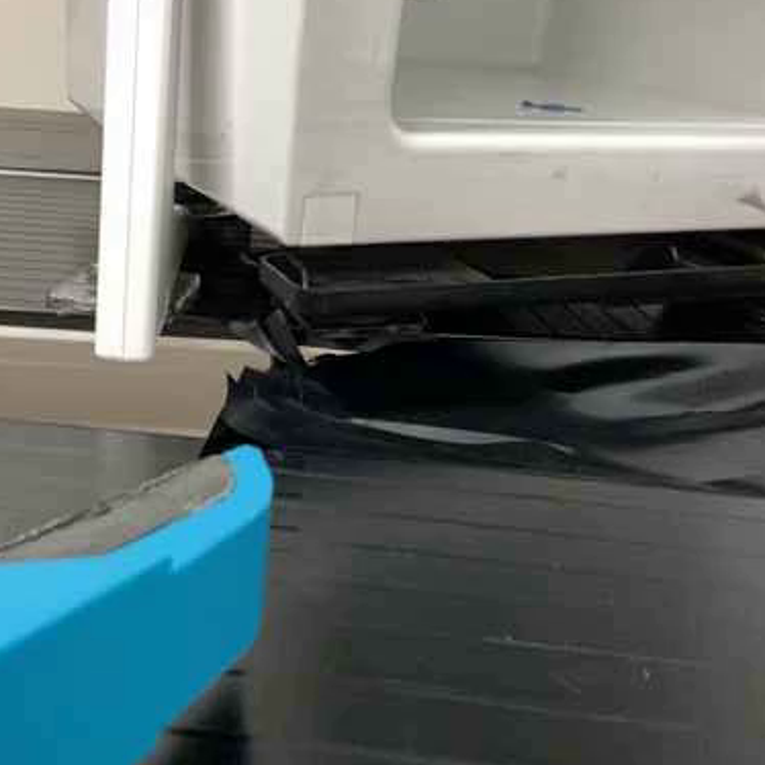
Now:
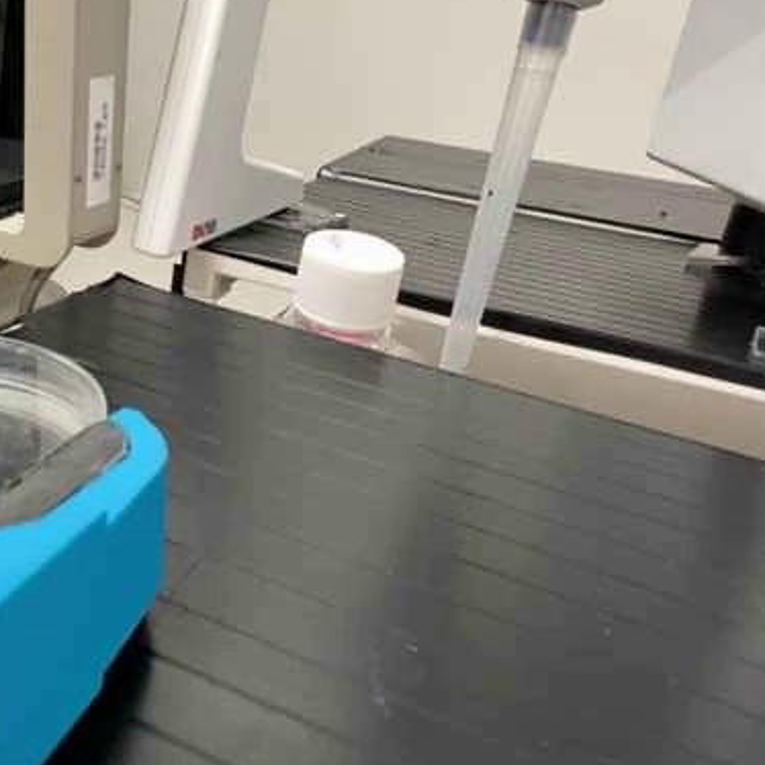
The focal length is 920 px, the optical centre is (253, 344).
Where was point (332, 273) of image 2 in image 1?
out of view
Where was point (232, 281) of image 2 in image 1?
out of view
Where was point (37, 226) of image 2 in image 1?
out of view
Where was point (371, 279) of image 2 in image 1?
out of view
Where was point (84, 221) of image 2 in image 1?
out of view
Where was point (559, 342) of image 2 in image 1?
out of view
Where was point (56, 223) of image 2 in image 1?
out of view
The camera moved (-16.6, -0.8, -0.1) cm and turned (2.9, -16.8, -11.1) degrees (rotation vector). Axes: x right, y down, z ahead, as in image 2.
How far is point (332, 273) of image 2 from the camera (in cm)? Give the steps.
Match in image 1: out of view, so can't triangulate
Depth by eye ≈ 33.9 cm
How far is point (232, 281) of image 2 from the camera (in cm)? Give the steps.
Match in image 1: out of view, so can't triangulate
Depth by eye ≈ 43.4 cm
